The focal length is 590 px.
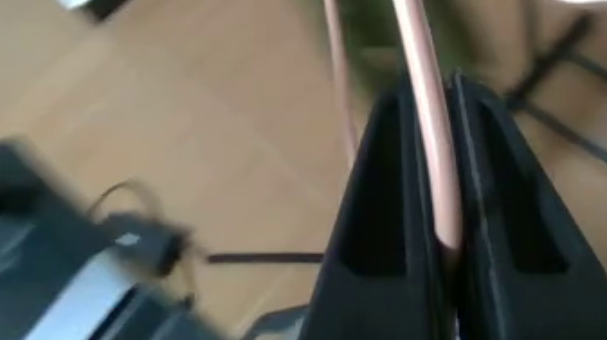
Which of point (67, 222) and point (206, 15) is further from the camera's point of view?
point (206, 15)

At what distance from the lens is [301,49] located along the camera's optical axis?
144.3cm

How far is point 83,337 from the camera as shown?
477mm

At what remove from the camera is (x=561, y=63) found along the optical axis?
113.9 cm

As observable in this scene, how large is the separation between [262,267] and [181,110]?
0.49 m

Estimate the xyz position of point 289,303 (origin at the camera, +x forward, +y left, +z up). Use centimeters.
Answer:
(120.4, 2.2, -26.1)

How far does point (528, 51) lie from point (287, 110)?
1.839 ft

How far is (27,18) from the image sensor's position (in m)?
1.94

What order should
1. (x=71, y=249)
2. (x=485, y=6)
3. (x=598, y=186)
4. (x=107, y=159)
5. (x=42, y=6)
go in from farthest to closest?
1. (x=42, y=6)
2. (x=107, y=159)
3. (x=485, y=6)
4. (x=598, y=186)
5. (x=71, y=249)

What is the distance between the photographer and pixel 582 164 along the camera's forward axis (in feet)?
3.45

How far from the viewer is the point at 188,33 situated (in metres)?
1.62

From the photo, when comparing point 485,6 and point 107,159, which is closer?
point 485,6

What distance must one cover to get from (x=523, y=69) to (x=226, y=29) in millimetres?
786

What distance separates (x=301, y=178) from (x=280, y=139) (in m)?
0.12

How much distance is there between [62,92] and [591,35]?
4.567ft

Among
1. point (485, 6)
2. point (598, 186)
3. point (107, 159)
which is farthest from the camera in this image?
point (107, 159)

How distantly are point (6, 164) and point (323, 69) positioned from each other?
902 mm

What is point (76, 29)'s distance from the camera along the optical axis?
71.53 inches

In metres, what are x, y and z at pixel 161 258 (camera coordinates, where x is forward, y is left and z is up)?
(1.303, 0.287, -0.181)

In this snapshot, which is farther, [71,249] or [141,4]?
[141,4]

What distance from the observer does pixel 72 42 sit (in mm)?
1801

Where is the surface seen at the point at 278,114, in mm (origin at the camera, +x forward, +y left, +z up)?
(1396, 53, 131)

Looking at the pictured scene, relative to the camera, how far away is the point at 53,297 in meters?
0.50
